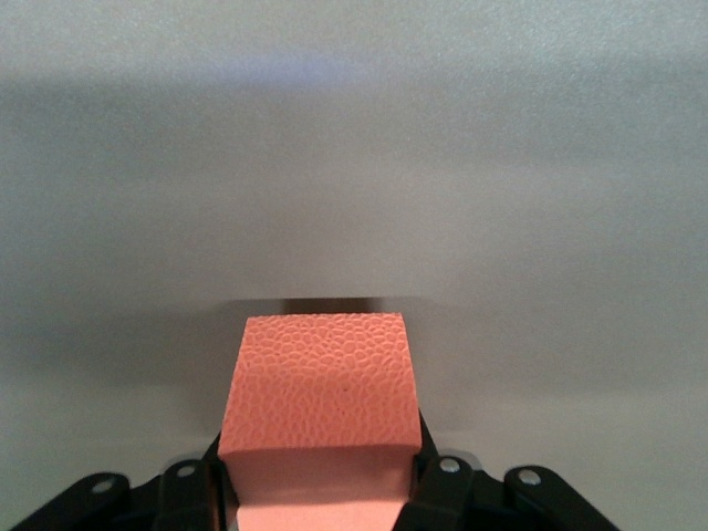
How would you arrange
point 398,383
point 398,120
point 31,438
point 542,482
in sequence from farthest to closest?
point 31,438
point 398,120
point 398,383
point 542,482

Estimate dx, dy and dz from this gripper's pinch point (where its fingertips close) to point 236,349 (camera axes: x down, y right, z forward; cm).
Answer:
(-2.2, -4.4, 3.2)

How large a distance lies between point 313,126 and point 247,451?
109mm

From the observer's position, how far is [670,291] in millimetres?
182

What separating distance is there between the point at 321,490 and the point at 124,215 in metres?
0.127

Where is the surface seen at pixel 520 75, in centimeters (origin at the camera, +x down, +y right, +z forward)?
(-6.6, 5.7, 14.7)

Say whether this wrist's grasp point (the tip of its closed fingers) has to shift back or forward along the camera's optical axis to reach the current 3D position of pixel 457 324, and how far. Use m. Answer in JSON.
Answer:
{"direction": "forward", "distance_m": 0.026}

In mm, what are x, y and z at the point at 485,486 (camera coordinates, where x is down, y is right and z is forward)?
(58, 34, 112)

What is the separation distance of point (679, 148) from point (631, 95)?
29mm

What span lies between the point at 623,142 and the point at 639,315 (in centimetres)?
7.9

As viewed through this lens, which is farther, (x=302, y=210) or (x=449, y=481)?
(x=302, y=210)

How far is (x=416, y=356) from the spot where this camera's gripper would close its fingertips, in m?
0.054

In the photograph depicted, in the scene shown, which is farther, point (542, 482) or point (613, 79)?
point (613, 79)

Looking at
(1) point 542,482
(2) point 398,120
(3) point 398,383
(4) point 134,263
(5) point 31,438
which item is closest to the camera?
(1) point 542,482

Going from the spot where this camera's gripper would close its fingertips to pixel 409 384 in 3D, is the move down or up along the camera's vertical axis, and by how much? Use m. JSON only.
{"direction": "up", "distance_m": 0.024}

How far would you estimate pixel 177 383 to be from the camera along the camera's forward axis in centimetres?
20.4

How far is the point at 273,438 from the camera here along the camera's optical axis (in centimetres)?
11.5

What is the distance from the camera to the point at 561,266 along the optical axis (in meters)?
0.177

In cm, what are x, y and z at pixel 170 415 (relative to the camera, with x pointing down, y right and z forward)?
(7.4, -9.3, 21.3)

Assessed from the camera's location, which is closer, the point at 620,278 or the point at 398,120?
the point at 398,120

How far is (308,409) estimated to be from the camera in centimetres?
12.2

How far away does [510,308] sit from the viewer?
7.31 inches

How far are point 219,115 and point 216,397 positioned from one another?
0.131 metres

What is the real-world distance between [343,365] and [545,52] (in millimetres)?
125

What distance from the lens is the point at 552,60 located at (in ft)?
0.477

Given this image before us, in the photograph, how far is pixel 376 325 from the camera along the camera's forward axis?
152 mm

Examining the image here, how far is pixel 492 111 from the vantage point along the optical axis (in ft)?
0.500
